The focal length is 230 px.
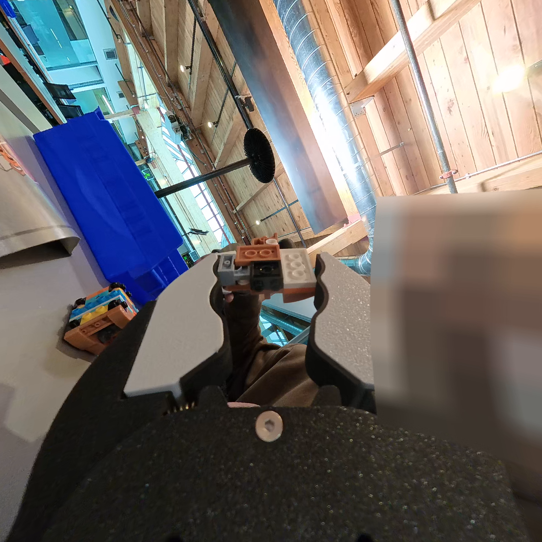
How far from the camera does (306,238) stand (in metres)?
4.168

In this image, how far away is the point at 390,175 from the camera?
258.6cm

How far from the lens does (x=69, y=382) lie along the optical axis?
12.0 centimetres

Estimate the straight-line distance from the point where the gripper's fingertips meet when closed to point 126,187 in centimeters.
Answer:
28.9

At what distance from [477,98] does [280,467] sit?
2.709 metres

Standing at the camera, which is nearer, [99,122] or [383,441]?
[383,441]

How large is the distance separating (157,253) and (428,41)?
2.634 metres

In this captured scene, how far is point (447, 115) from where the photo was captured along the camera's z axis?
194.7cm

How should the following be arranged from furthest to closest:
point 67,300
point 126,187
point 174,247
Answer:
1. point 126,187
2. point 174,247
3. point 67,300

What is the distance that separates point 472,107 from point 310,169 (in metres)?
1.367

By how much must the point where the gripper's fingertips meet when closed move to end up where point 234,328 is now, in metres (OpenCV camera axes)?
(-0.078, 0.133, 0.343)

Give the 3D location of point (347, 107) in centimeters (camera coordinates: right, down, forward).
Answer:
(65.1, -138.7, 193.1)

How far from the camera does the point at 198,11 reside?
136.84 inches

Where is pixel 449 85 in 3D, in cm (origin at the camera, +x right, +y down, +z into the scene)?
(144.9, -150.7, 184.9)

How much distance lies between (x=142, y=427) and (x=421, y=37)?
8.317 feet

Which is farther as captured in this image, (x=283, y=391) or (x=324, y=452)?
(x=283, y=391)

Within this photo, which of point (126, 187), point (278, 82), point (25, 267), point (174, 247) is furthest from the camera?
point (278, 82)

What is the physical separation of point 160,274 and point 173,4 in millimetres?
6065

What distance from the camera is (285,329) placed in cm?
497.7

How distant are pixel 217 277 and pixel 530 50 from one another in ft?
8.500

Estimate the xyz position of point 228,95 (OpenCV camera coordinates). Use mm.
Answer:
(-829, -3445, 4465)

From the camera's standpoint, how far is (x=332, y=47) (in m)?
2.327

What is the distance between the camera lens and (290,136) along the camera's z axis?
239.2 cm

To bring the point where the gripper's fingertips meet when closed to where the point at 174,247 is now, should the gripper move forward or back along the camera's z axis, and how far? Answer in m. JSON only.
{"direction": "forward", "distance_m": 0.154}

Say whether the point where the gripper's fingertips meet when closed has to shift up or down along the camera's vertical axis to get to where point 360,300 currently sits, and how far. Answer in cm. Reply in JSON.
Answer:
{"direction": "down", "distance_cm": 2.1}

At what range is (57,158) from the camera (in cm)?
32.5
